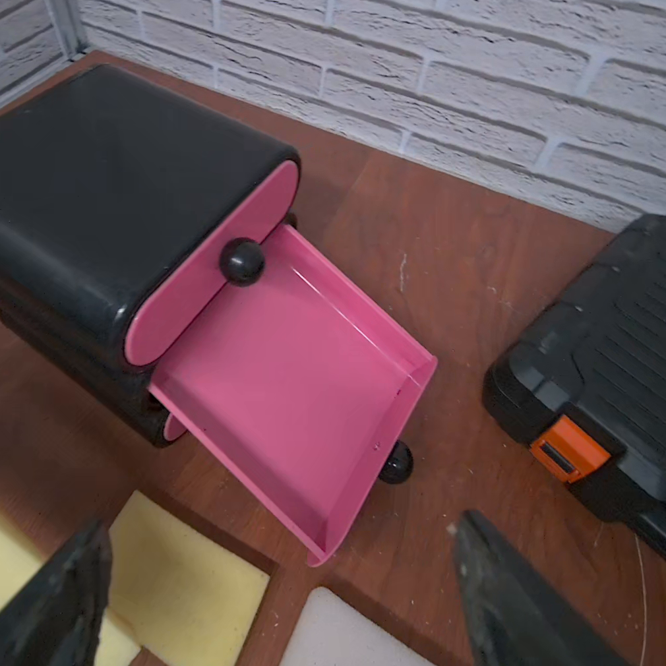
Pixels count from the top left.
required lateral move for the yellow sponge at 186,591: left
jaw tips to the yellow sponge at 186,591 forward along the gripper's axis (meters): 0.118
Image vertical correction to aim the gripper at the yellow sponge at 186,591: down
